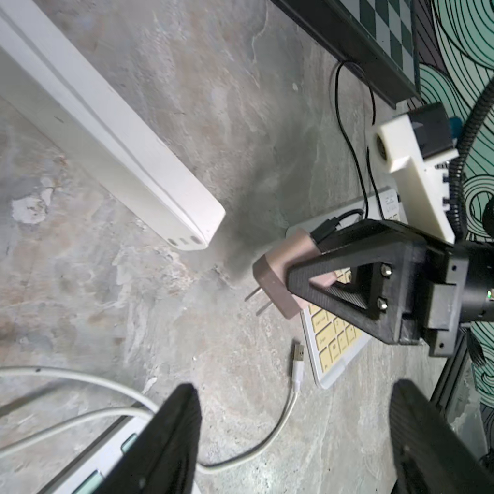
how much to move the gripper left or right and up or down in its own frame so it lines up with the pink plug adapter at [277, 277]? left: 0.4 inches, then down: 1.6 inches
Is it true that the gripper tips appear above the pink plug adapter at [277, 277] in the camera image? no
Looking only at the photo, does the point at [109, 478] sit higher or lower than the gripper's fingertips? lower
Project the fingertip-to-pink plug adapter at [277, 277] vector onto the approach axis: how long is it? 4.1 inches
